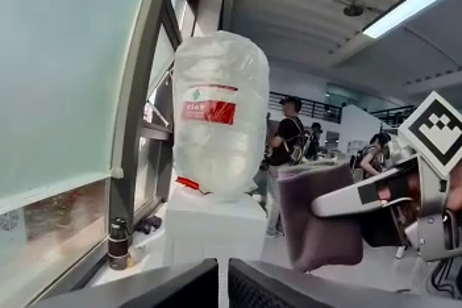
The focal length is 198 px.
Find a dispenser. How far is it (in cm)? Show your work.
Position in the image: (210, 229)
Edges: (164, 224), (266, 227)
Size in the image = √((266 - 164)² + (227 - 224)²) = 102 px
Physical size ≈ 26.8 cm
Depth = focal length × physical size / size in the image = 198 × 26.8 / 102 = 52.0 cm
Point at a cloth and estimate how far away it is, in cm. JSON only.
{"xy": [314, 222], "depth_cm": 20.3}
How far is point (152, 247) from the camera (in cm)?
107.6
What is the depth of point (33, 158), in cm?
46.7
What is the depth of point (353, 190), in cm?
18.5
